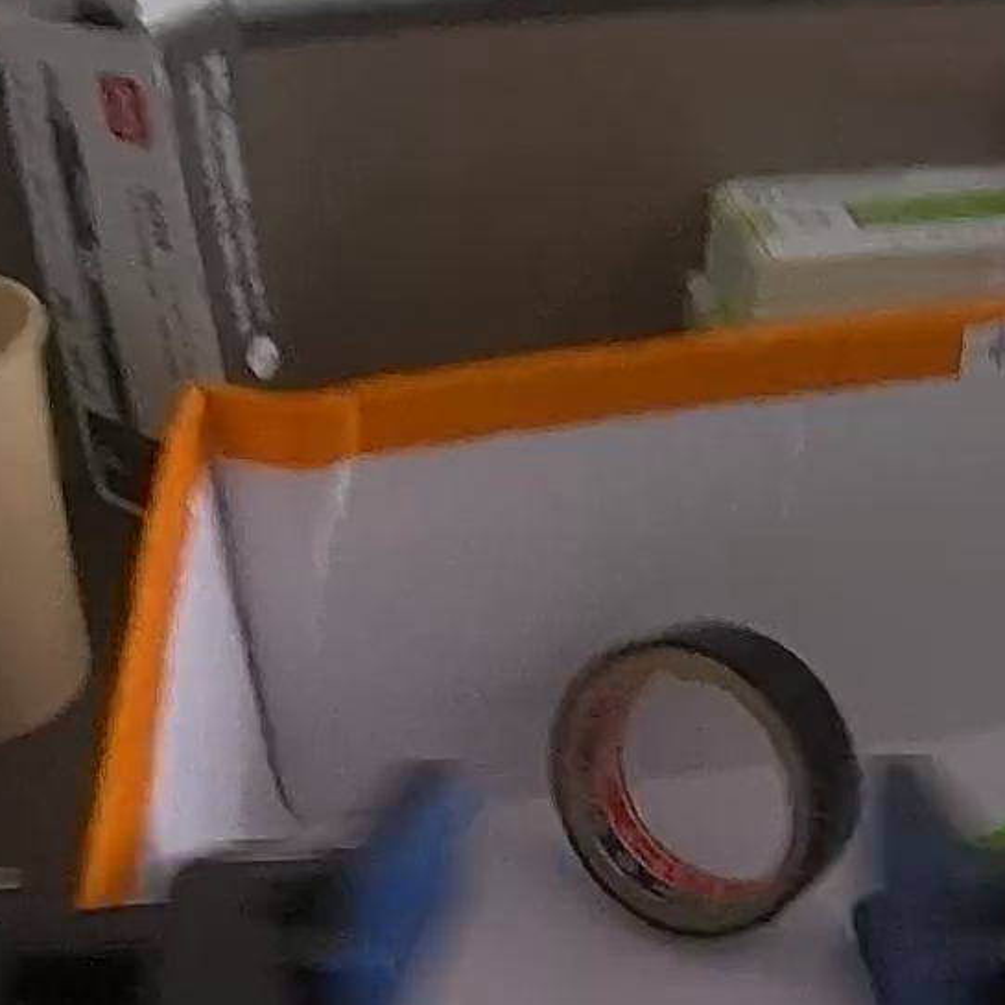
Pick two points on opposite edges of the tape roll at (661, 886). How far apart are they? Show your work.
True size ~ 5.6 cm
Opposite edges: (636, 642), (773, 916)
Size in pixels = sqrt((773 - 636)**2 + (916 - 642)**2) = 306 px
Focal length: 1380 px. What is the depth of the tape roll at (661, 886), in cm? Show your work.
Distance from the camera = focal length * true size / size in pixels = 1380 * 5.6 / 306 = 25.3 cm
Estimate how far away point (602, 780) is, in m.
0.251
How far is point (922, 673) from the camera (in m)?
0.278
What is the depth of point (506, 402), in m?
0.226
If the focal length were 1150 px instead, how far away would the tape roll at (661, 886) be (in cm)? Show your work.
Distance from the camera = focal length * true size / size in pixels = 1150 * 5.6 / 306 = 21.0 cm
